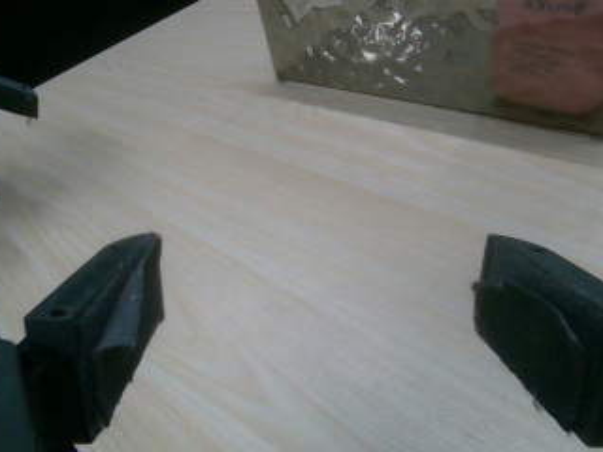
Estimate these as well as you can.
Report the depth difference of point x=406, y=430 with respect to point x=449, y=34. Around -94 millimeters, I think.
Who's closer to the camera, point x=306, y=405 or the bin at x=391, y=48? Looks like point x=306, y=405.
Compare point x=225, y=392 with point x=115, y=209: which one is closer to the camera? Point x=225, y=392 is the nearer one.
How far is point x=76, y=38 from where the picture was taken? Maybe 909 millimeters.
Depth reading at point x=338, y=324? I'd say 186 millimeters.
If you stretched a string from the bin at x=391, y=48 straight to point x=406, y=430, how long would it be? Roughly 230 millimeters.
